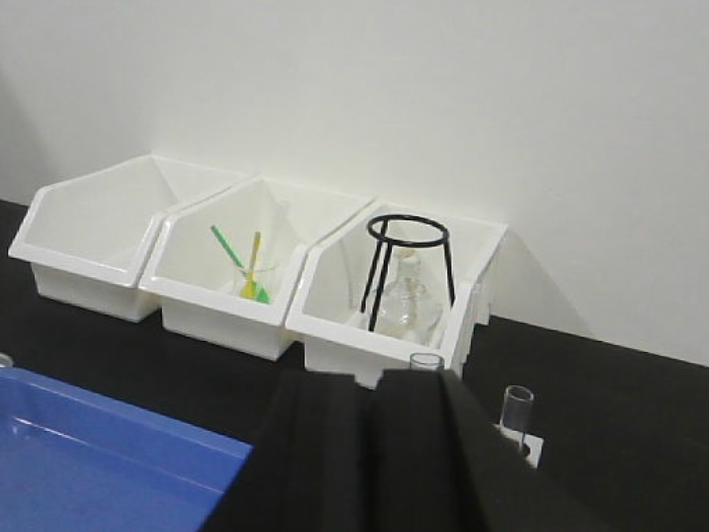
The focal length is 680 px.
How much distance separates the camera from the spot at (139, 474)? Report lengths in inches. 19.9
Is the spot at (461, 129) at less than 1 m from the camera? yes
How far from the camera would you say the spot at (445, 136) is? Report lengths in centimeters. 73.9
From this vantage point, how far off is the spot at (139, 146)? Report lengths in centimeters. 89.4
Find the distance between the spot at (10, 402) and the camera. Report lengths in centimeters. 55.4
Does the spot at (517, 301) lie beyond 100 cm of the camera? no
